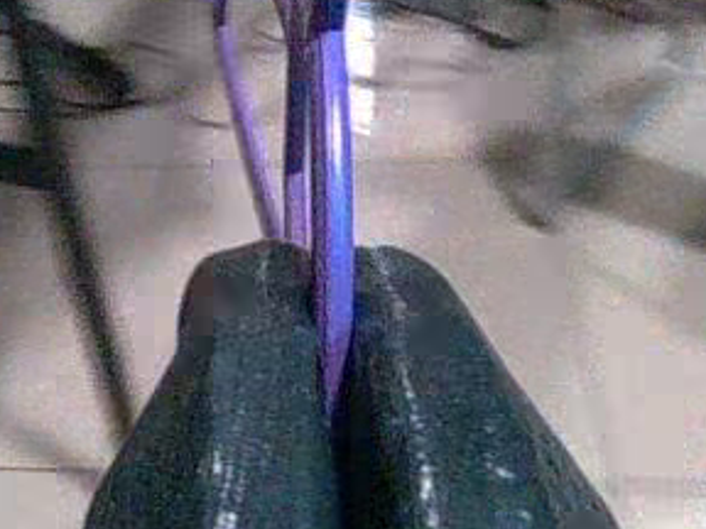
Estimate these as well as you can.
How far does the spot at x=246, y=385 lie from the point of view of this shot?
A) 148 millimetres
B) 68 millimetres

B

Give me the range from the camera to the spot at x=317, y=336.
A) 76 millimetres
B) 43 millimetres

A

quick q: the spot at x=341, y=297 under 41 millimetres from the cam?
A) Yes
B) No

B

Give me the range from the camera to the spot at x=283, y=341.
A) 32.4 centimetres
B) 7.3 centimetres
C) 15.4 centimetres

B

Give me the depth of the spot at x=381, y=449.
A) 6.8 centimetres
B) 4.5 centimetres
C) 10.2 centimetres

A

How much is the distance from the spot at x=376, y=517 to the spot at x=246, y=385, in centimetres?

1.2 centimetres

